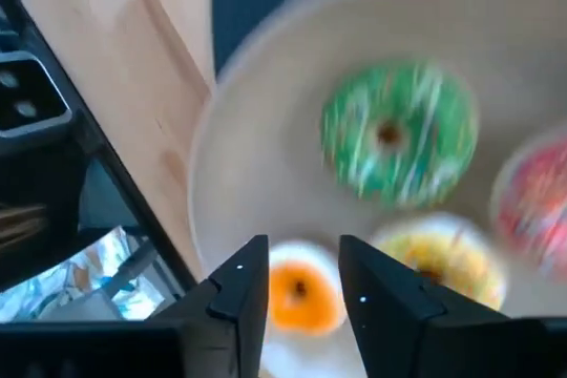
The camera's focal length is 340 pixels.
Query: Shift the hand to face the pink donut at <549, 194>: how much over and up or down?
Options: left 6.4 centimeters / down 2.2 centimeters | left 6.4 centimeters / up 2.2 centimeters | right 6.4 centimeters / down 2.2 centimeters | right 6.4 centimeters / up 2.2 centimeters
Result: right 6.4 centimeters / up 2.2 centimeters
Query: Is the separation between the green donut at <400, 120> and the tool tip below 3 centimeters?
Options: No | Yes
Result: No
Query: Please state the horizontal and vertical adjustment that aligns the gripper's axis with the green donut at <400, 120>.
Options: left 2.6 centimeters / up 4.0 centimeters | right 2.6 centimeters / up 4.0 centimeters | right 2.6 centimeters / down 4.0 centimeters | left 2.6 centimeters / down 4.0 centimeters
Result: right 2.6 centimeters / up 4.0 centimeters
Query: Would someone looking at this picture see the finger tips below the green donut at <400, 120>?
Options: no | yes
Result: yes
